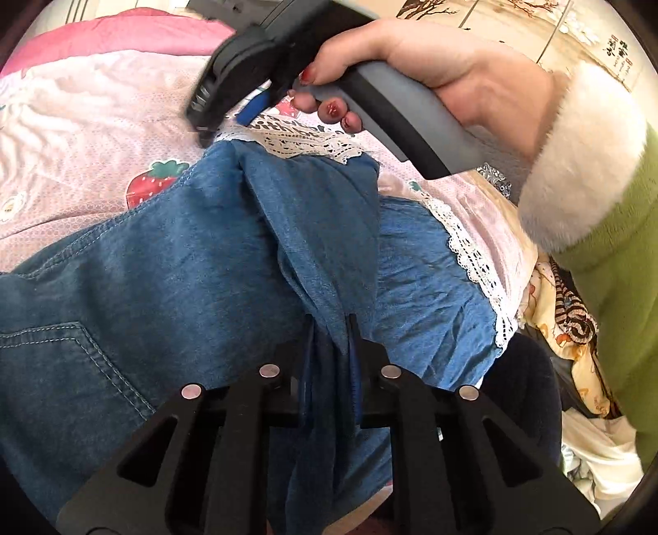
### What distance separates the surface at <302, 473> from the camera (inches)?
Approximately 3.1 in.

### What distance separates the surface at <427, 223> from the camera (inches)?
Approximately 9.5 in.

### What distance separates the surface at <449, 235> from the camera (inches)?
Approximately 9.7 in.

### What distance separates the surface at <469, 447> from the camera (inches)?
Approximately 1.7 in.

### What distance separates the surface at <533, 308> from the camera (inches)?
Approximately 23.0 in.

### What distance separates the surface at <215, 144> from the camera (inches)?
Approximately 5.4 in.

